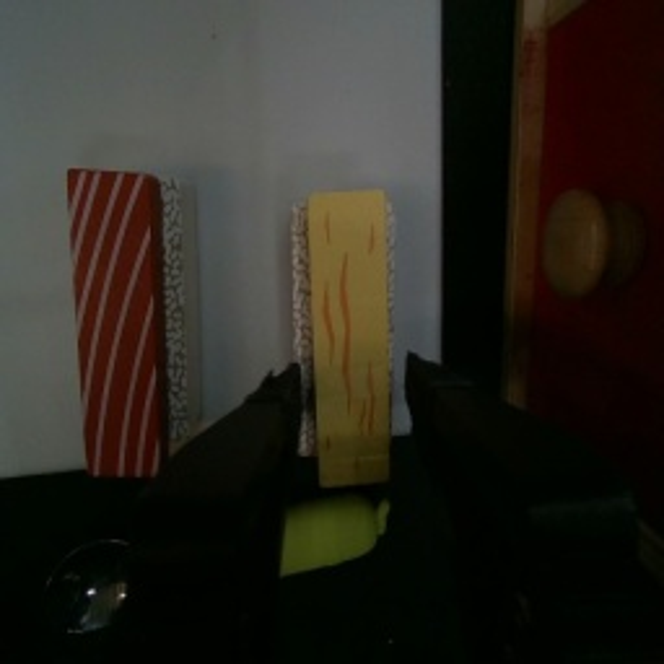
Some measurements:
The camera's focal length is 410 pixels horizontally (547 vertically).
1. Which of the two, point (x=278, y=143) or the egg located at (x=351, y=325), is further from the camera?
1) the egg located at (x=351, y=325)
2) point (x=278, y=143)
2)
2. How far does point (x=452, y=89) lie from the point of view of this shot?
1) 16.5 cm
2) 4.2 cm
3) 8.3 cm
1)
3. How far does the wooden box located at (x=584, y=247) sit from the egg located at (x=351, y=325)?
1) 7.5 cm
2) 15.8 cm
1)
4. What depth would a depth sensor at the camera report for point (x=294, y=37)?
1) 15.7 cm
2) 4.1 cm
3) 8.0 cm
4) 30.6 cm
1)
5. Which has the larger distance to the camera, point (x=564, y=239) or point (x=343, y=120)?
1) point (x=343, y=120)
2) point (x=564, y=239)
1)
6. Is the wooden box located at (x=584, y=247) less than 20 cm away from where the picture was taken?
1) No
2) Yes
2)
7. How far off is point (x=361, y=385) from whoever took this picture?
1) 14.1 cm
2) 3.1 cm
3) 6.6 cm
4) 1.4 cm
1)
8. Point (x=276, y=286) — depth?
1) 27.2 cm
2) 16.9 cm
3) 44.0 cm
4) 71.0 cm
2)
